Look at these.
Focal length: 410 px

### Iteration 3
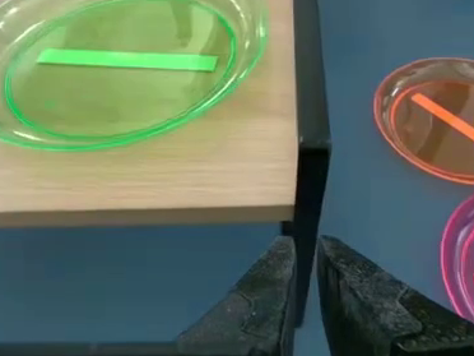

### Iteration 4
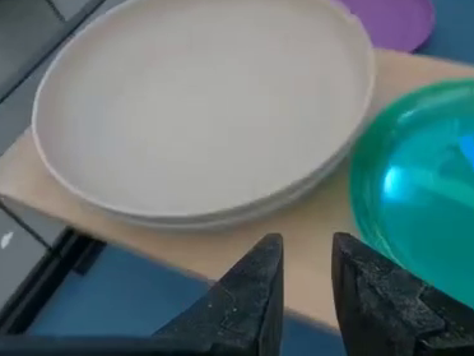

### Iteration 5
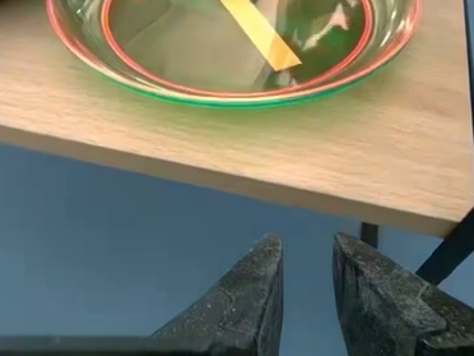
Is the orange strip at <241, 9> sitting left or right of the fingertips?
Left.
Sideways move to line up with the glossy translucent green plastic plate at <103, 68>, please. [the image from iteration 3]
Left: 9.7 centimetres.
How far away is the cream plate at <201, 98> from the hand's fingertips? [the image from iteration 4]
18.7 centimetres.
